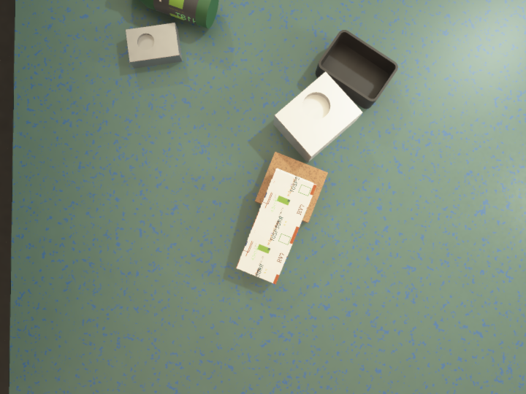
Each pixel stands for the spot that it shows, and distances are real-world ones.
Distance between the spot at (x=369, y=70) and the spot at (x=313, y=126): 127 millimeters
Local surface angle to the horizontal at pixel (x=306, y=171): 0 degrees
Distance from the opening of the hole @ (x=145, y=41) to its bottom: 4 millimeters
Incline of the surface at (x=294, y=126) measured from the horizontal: 0 degrees
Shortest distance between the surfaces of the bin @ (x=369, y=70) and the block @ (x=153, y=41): 182 millimeters
